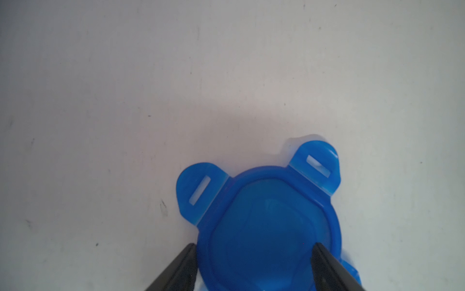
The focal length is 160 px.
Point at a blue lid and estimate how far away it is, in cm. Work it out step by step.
Location: (262, 214)
Opposite edges: (198, 237), (334, 210)
Span in the image = √((334 - 198)² + (237 - 210)²) = 139 px
Actual span ≈ 7.8 cm
Depth = focal length × actual span / span in the image = 160 × 7.8 / 139 = 9.0 cm
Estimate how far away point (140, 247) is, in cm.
9.6
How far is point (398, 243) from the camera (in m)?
0.107
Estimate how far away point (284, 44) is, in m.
0.113
